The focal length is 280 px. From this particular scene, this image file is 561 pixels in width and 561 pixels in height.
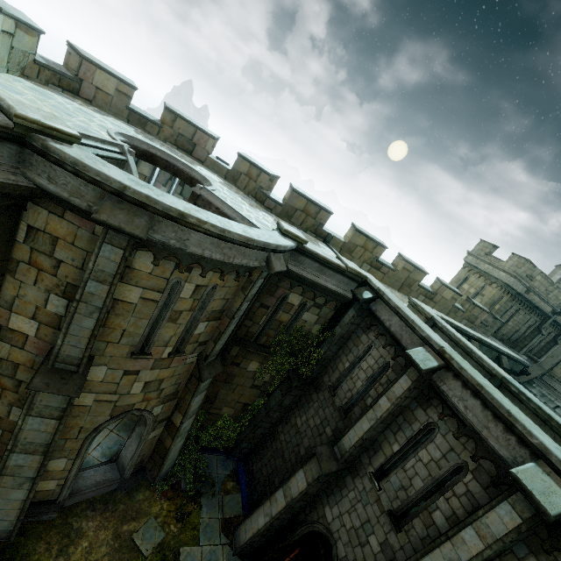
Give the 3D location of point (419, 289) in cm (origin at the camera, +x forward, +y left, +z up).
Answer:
(1712, -848, -56)

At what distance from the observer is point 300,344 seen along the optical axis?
12016 mm

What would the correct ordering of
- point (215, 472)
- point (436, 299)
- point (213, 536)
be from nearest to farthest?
1. point (213, 536)
2. point (215, 472)
3. point (436, 299)

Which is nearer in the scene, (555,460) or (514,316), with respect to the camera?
(555,460)

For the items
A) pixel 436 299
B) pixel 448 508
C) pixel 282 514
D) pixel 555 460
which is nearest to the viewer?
pixel 555 460

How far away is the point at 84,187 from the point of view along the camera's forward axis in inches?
198

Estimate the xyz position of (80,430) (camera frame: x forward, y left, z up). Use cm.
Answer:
(788, 563, -422)

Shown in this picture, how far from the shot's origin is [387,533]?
7.34m

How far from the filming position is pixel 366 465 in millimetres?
8523

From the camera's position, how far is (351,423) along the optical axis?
31.3 feet

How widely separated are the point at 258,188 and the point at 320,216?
318 centimetres

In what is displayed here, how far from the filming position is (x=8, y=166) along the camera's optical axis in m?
4.76

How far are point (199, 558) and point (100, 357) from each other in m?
8.14

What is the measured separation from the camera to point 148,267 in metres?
6.27

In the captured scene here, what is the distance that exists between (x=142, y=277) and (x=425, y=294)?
650 inches

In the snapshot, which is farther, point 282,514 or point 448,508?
point 282,514

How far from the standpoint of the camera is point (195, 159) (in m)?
13.5

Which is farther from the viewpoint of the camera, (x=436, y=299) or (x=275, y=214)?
(x=436, y=299)

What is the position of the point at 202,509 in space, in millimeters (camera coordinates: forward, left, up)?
(10781, 2982, -8810)

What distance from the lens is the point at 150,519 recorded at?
9656mm

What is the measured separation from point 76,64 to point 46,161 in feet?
25.0

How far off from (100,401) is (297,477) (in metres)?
6.71

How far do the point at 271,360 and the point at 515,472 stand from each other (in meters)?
8.32
